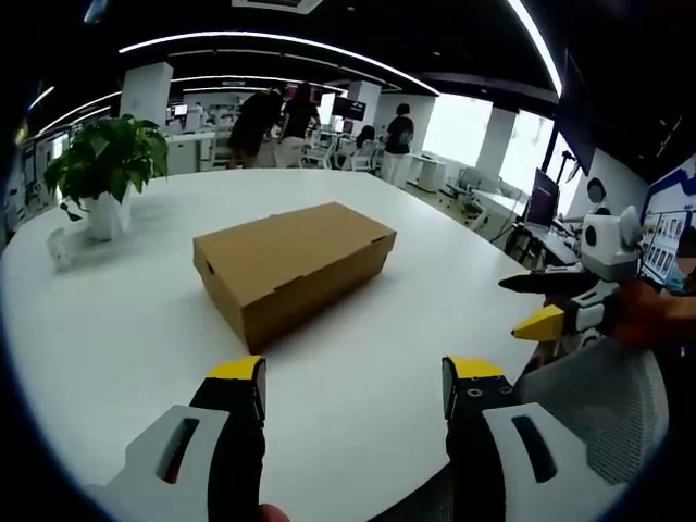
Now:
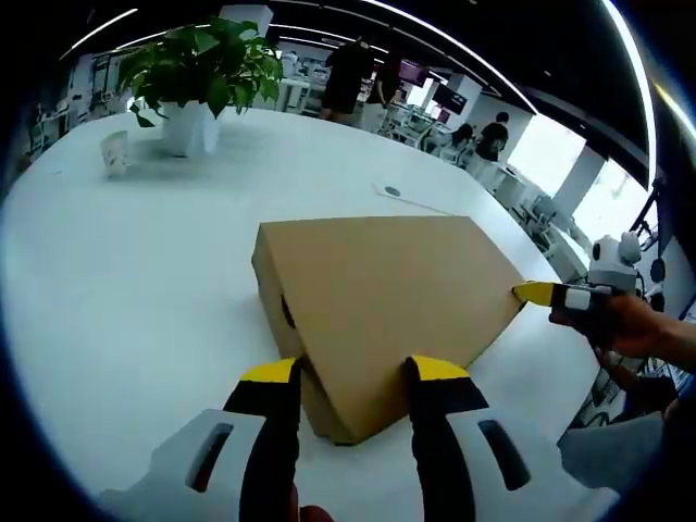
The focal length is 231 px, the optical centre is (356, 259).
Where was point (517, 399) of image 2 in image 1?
[429, 362]
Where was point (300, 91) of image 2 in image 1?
[209, 143]
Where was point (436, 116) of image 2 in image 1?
[340, 129]
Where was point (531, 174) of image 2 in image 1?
[447, 153]
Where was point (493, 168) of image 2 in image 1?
[407, 159]
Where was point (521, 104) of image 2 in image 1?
[422, 91]
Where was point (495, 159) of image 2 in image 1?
[407, 151]
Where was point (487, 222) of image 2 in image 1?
[384, 212]
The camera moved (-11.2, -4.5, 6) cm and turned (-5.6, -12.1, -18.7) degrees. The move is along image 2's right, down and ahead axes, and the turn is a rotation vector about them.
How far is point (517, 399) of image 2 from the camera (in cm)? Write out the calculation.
Match in image 1: (429, 362)
Lens distortion: too large to triangulate
Depth ≈ 21.7 cm
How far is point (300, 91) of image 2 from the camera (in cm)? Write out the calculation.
Match in image 1: (209, 143)
Lens distortion: too large to triangulate
Depth ≈ 233.9 cm
